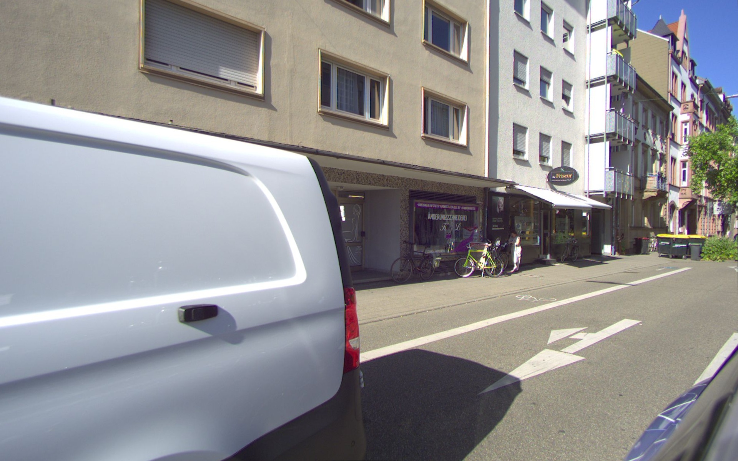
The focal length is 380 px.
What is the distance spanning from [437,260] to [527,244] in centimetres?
497

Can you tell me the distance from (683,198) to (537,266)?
27772 mm

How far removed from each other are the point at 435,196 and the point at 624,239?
55.9 ft

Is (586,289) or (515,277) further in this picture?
(515,277)

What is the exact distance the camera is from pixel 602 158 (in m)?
19.1

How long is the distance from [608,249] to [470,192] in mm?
14522

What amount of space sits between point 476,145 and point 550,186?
5828mm

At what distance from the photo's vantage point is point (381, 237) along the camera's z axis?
11.4 metres

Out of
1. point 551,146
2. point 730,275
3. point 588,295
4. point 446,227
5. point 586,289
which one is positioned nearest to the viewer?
point 588,295

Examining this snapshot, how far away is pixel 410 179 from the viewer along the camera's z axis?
1116cm

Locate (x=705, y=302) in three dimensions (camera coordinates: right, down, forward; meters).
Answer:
(7.23, 1.55, 8.09)

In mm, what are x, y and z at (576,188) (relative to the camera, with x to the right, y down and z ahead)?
(10440, -1757, 18737)

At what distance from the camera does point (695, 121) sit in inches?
1289

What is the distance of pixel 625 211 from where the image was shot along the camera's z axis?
24.3 metres

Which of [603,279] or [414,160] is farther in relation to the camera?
[603,279]

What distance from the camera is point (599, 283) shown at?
1107 centimetres

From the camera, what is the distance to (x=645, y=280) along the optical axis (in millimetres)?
11863

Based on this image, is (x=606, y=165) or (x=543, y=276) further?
(x=606, y=165)

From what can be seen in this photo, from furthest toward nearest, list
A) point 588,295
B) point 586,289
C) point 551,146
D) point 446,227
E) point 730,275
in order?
point 551,146 → point 730,275 → point 446,227 → point 586,289 → point 588,295

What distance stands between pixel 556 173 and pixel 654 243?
1629 centimetres

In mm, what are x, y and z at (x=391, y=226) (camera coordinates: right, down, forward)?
(810, -6, 11112)

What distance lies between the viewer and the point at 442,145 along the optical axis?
39.6ft

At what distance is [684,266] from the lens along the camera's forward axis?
54.3ft
